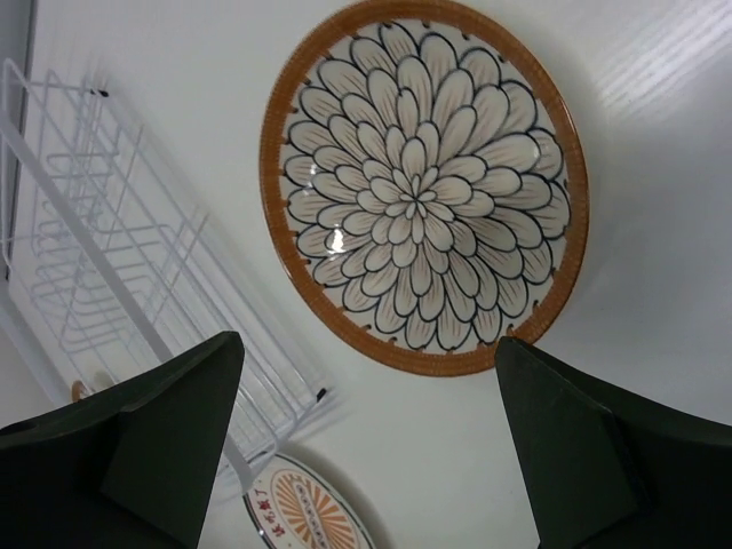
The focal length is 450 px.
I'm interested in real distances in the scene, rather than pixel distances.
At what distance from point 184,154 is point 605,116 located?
335mm

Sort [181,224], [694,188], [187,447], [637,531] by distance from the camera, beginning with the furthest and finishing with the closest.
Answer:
1. [181,224]
2. [694,188]
3. [187,447]
4. [637,531]

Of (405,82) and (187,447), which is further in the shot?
(405,82)

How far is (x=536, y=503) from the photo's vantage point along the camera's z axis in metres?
0.11

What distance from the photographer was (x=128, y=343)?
616 millimetres

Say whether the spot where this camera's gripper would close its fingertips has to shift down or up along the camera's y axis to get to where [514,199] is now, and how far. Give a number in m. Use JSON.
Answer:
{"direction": "up", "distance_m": 0.064}

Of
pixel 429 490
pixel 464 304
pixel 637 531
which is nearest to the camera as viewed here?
pixel 637 531

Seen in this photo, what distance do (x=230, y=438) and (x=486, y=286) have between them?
192 millimetres

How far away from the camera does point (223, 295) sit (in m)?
0.43

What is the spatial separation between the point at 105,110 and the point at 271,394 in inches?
12.93

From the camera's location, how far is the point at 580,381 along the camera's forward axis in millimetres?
100

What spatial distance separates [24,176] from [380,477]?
645mm

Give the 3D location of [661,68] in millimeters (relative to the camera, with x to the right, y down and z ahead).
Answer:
(120, -88, 186)

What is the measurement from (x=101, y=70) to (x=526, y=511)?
52.8cm

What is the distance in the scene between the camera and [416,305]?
0.953 feet

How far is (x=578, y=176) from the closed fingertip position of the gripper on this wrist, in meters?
0.12

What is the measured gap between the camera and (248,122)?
0.34 m

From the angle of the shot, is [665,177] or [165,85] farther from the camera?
[165,85]

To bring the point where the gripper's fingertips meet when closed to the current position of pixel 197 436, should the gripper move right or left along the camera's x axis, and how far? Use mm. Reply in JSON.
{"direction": "left", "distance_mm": 42}

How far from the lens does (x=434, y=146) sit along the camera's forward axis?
255 mm

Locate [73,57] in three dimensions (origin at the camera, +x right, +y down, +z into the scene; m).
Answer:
(-0.302, -0.223, 0.447)

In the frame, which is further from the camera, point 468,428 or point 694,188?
point 468,428

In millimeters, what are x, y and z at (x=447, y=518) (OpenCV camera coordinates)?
(59, 192, 359)

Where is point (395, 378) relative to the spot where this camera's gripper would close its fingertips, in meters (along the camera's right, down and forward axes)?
(0.018, 0.052, 0.189)

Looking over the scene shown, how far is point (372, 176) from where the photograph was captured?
284mm

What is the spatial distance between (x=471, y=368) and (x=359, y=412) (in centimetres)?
15.3

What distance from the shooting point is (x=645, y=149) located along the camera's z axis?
19.9 cm
